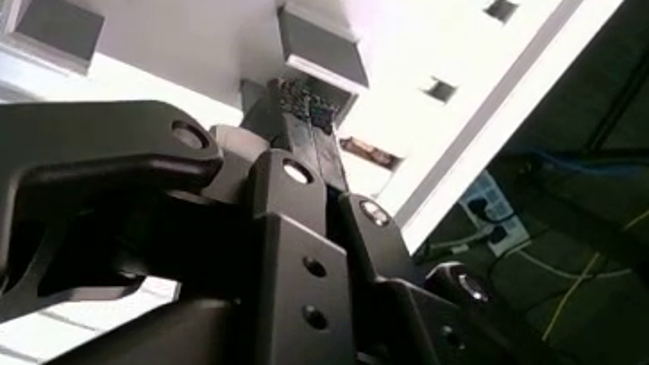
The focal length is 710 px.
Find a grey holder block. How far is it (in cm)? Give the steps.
Location: (322, 54)
Edges: (279, 31), (365, 75)
Size in pixels = sqrt((365 - 279)^2 + (75 - 31)^2) = 97 px
True size ≈ 3.5 cm
Distance = focal length * true size / size in pixels = 710 * 3.5 / 97 = 25.6 cm
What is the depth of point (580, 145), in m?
1.263
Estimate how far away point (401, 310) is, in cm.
10.7
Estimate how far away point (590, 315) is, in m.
1.550
